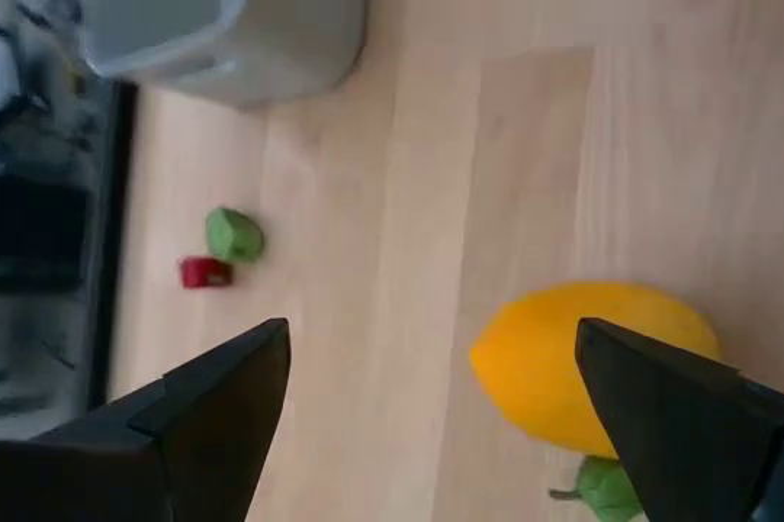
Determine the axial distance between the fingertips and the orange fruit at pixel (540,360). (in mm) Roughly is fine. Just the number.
30
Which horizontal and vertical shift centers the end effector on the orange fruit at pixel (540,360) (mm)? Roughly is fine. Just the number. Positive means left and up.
-36, -21
